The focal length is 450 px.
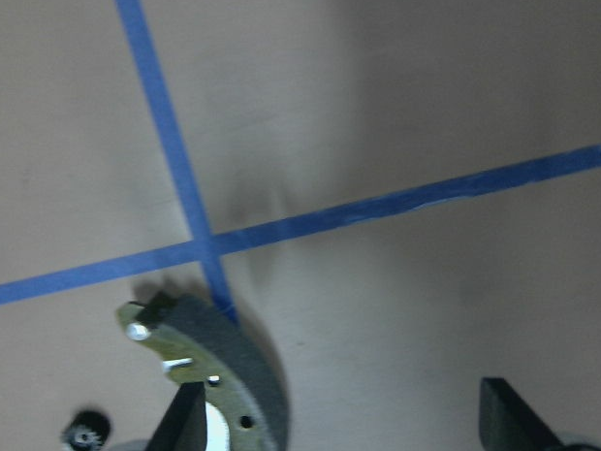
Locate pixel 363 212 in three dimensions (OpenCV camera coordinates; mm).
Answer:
(28, -6, 199)

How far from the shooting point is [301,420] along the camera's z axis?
230mm

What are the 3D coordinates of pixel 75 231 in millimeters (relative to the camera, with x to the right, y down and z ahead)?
(-104, 3, 208)

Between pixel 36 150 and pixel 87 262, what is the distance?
5.4 cm

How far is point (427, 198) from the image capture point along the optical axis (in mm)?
196

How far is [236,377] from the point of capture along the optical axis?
0.19 metres

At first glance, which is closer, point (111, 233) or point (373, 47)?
point (373, 47)

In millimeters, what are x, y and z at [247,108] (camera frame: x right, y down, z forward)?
(-22, -49, 189)

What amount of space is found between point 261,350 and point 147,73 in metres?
0.14

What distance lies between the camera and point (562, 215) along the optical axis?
0.20 meters

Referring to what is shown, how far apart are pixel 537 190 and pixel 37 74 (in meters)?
0.22

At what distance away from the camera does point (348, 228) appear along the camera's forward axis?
0.20 meters

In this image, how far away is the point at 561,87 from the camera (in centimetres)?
18.1

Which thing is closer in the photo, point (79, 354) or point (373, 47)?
point (373, 47)

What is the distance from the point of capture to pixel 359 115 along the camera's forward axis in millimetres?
188

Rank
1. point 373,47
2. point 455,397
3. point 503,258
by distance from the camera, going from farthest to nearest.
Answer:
point 455,397 → point 503,258 → point 373,47

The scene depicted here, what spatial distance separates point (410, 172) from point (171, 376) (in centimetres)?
14.2

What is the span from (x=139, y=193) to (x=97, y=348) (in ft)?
0.28

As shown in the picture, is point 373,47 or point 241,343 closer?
point 373,47

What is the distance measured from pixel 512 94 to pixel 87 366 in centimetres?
23.4

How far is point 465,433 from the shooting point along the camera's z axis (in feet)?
0.74

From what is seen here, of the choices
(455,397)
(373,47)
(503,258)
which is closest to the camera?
(373,47)

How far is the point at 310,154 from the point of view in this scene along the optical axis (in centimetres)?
19.3
